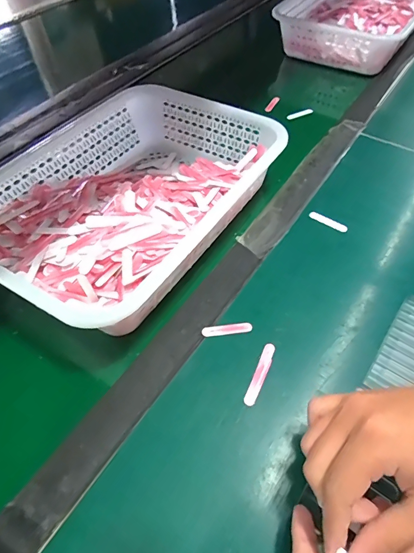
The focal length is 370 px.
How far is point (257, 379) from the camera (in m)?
0.352
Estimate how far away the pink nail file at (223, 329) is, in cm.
38.2
